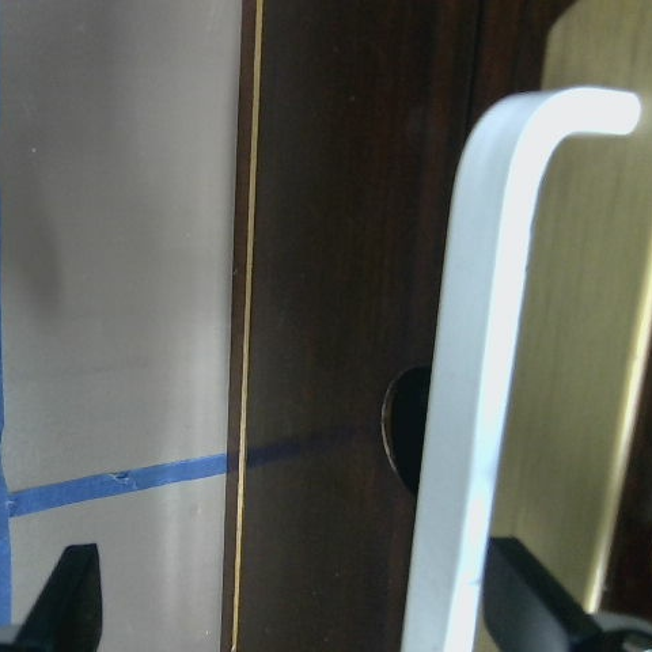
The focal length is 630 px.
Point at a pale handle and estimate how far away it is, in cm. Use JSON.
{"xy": [480, 382], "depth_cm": 11.2}
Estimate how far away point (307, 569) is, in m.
0.240
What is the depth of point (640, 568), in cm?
12.4
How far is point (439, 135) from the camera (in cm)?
16.9
